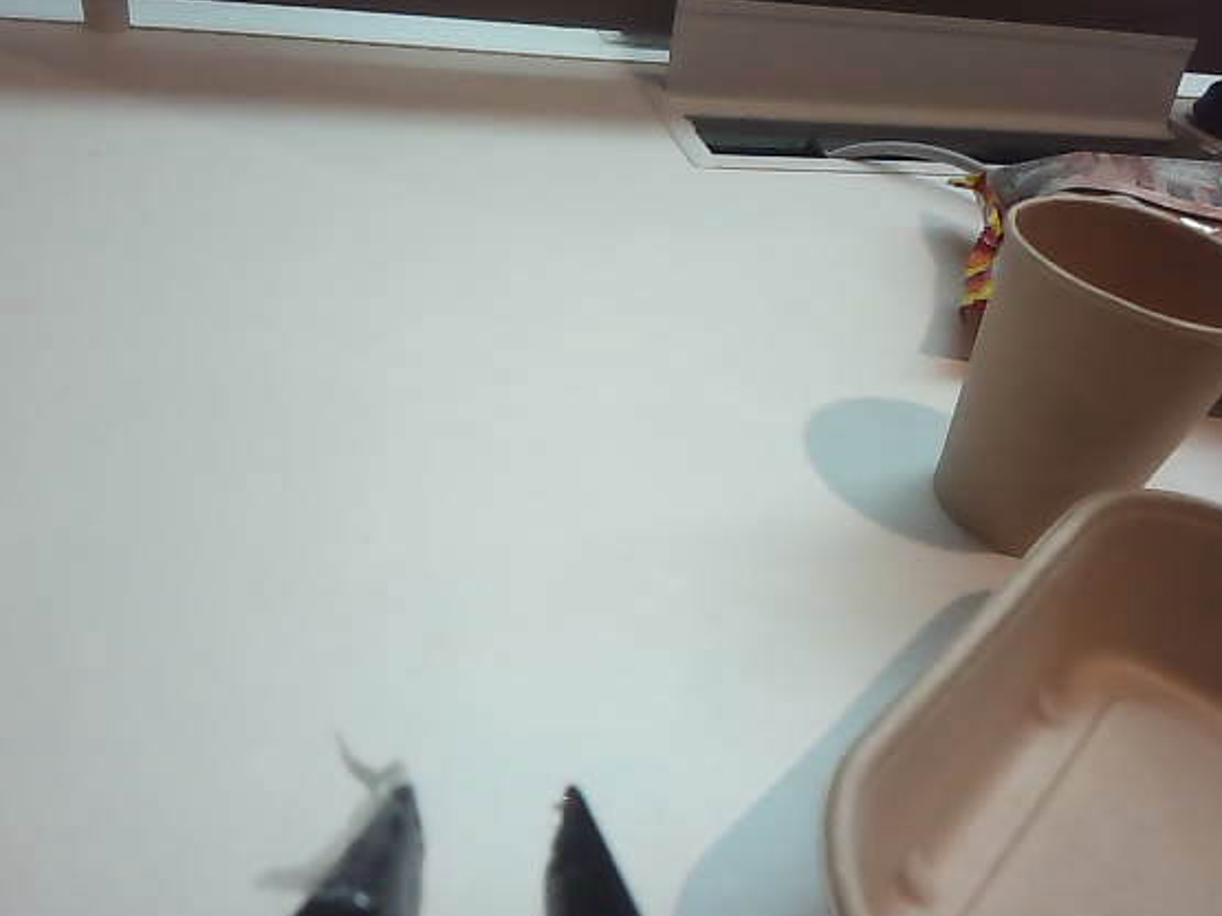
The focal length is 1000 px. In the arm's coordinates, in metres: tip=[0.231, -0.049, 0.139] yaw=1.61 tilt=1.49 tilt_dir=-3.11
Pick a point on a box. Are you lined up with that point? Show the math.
Box: pixel (1093, 776)
Spot straight below the gripper: below the picture
Offset right in the picture ≈ 0.147 m
Offset up in the picture ≈ 0.103 m
Picture right, in the arm's axes = (cos(yaw), sin(yaw)) = (cos(1.61), sin(1.61)) = (-0.039, 0.999)
Picture up, in the arm's axes = (-sin(yaw), cos(yaw)) = (-0.999, -0.039)
Move = offset right * picture right + offset up * picture up = 0.147 * (-0.039, 0.999) + 0.103 * (-0.999, -0.039) = (-0.109, 0.143) m
Goal = tip + move = (0.231, -0.049) + (-0.109, 0.143) = (0.122, 0.094) m
Length of the move = sqrt((-0.109)^2 + 0.143^2) = 0.180 m
Lined up (within 0.02 m)? 0.180 >= 0.02, so no
